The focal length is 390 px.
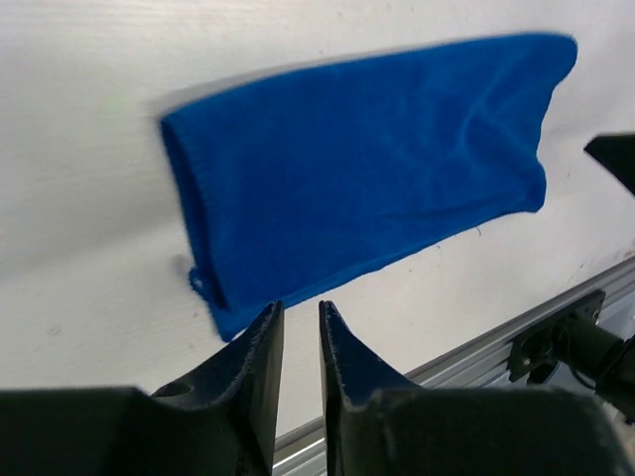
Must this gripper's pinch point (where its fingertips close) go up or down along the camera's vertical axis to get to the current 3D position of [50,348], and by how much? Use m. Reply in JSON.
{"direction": "down", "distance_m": 0.026}

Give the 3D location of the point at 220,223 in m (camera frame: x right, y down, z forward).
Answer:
(-0.053, -0.009, 0.199)

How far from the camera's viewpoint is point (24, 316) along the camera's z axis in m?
0.17

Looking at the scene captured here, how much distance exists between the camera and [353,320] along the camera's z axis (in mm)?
290

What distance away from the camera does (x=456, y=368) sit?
405 mm

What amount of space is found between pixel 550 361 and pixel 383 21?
47.0 centimetres

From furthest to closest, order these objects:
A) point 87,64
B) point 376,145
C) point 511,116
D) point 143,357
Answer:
point 511,116, point 376,145, point 143,357, point 87,64

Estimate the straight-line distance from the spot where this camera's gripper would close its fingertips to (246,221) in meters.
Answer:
0.08

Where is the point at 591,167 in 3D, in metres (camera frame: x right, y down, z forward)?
(0.281, -0.078, 0.402)

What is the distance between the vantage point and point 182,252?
198 millimetres

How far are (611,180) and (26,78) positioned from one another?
53.3cm

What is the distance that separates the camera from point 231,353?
0.09m

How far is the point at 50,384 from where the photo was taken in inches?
7.35

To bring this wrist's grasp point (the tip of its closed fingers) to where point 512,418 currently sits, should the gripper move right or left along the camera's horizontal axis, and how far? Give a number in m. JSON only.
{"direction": "right", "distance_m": 0.024}

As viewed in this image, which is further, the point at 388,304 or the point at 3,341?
the point at 388,304

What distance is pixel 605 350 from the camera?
17.56 inches

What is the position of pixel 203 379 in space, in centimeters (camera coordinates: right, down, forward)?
(-2.4, 2.8, 7.7)

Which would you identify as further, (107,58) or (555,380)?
(555,380)

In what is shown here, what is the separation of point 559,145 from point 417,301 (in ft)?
0.65

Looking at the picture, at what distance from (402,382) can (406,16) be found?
0.695 feet

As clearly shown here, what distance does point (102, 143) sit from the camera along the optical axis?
16.1cm

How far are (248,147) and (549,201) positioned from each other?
1.058 feet

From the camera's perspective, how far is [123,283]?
0.615 feet

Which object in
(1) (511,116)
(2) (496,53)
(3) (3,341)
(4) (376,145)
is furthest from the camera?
(1) (511,116)

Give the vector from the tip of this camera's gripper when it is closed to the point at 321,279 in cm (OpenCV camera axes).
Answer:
(0.7, 0.0, 10.5)

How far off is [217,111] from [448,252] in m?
0.22

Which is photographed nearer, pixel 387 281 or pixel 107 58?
pixel 107 58
